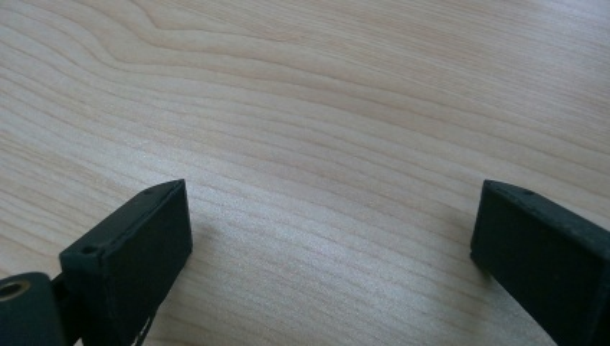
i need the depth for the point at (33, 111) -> Maybe 0.124 m.
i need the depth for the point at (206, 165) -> Maybe 0.113 m.
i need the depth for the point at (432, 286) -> Maybe 0.095 m.
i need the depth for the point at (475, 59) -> Maybe 0.136 m.
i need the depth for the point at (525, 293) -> Maybe 0.069 m.
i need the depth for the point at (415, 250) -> Maybe 0.100 m.
